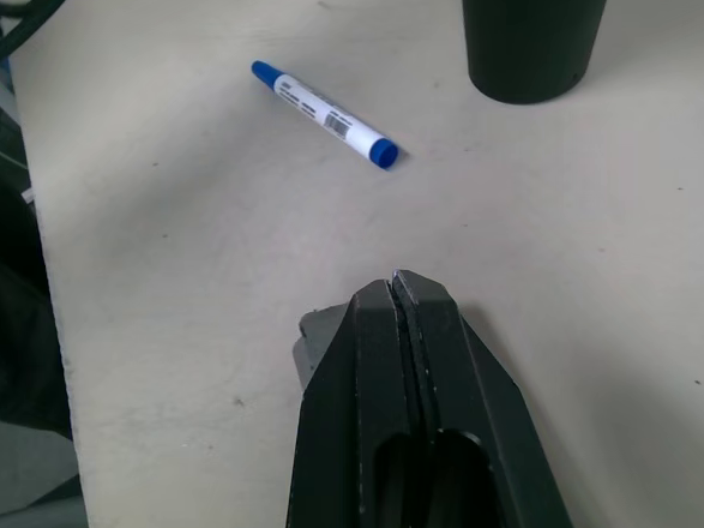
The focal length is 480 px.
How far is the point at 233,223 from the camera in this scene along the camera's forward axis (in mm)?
243

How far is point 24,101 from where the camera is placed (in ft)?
1.236

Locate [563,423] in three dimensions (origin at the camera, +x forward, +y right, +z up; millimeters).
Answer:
(153, 67, -51)

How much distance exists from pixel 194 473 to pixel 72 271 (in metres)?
0.142

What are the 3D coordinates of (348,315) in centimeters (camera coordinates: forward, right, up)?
(8.0, -0.1, -0.9)

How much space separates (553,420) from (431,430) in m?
0.111

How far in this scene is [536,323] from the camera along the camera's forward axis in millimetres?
172

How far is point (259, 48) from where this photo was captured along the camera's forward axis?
12.59 inches

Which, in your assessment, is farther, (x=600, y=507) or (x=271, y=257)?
(x=271, y=257)

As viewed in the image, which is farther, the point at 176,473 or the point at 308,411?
the point at 176,473

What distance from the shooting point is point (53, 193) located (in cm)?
29.9

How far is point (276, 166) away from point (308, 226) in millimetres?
48

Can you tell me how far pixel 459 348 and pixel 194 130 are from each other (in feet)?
0.865

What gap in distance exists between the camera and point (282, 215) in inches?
9.35

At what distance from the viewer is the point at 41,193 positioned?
0.303m

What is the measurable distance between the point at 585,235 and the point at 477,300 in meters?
0.049

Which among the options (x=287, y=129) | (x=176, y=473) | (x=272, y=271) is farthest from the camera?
(x=287, y=129)

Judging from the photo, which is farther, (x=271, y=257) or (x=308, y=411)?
(x=271, y=257)

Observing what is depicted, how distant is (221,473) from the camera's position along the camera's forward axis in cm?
17.6

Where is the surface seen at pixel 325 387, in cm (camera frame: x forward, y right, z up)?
(6.6, -0.4, -1.7)

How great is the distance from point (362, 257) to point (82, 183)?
0.651ft

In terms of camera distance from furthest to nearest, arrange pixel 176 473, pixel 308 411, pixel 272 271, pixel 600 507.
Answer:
pixel 272 271, pixel 176 473, pixel 600 507, pixel 308 411

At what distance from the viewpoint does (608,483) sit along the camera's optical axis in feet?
0.462
